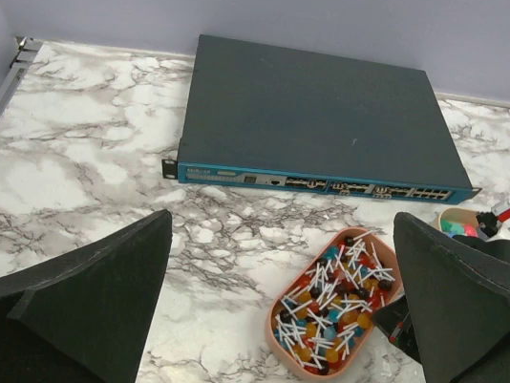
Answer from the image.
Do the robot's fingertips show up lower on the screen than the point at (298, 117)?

Yes.

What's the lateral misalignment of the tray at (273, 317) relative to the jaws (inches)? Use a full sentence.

The lateral shift required before the jaws line up with the tray at (273, 317) is 0.9 inches left.

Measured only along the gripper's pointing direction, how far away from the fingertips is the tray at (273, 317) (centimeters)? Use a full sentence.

Measured along the approach axis, the fingertips are short of the tray at (273, 317) by 6.5 centimeters.

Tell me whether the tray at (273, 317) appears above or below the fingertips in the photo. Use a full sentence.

In the photo, the tray at (273, 317) is below the fingertips.

